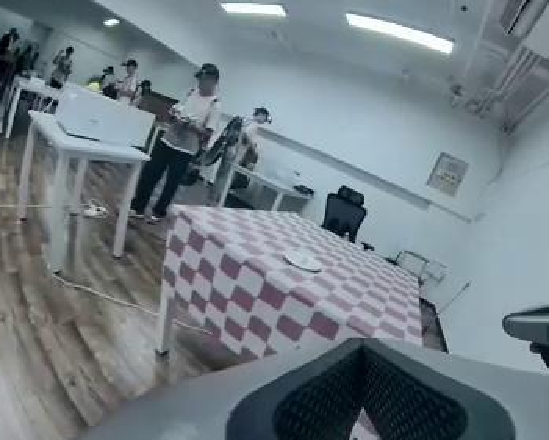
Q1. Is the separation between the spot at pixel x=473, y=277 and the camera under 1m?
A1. no

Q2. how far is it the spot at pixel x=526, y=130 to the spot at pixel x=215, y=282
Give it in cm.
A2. 368.4

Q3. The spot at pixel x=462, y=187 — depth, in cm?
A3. 260.2

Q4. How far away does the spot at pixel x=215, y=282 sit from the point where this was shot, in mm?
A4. 826

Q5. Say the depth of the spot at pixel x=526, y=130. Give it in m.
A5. 1.776

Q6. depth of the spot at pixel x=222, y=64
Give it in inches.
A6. 185.3

